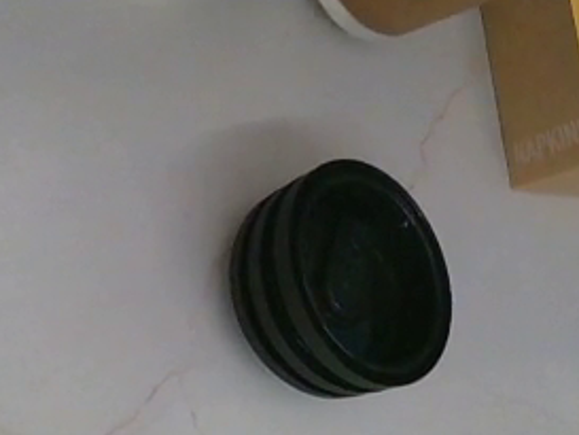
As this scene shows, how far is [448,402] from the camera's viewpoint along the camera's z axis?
394 millimetres

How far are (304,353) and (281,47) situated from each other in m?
0.148

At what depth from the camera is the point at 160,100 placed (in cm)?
33.5

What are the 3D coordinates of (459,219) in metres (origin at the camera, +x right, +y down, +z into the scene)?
(0.086, 0.001, 0.428)

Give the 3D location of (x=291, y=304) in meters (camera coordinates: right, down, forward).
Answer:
(0.001, 0.031, 0.292)

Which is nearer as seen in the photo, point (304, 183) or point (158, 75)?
point (304, 183)

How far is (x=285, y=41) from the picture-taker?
1.259 ft

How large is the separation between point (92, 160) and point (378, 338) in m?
0.131

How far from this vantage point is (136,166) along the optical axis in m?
0.322

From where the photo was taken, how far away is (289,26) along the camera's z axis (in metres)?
0.388

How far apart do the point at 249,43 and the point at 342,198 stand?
3.49 inches

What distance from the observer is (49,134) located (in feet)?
0.994

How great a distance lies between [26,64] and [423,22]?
0.566 feet

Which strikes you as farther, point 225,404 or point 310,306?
point 225,404

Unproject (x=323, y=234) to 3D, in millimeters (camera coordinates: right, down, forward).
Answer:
(13, 7, 327)

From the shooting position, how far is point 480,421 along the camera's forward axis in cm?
40.4

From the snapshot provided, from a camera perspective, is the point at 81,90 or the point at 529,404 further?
the point at 529,404

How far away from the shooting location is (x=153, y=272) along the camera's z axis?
316mm

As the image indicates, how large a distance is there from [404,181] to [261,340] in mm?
135

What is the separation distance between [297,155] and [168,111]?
6.5 cm

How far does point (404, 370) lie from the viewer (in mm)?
313

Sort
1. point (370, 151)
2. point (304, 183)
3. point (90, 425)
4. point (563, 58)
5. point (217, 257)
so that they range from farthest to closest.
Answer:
point (563, 58), point (370, 151), point (217, 257), point (304, 183), point (90, 425)

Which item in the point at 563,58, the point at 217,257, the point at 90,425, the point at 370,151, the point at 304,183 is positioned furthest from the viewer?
the point at 563,58
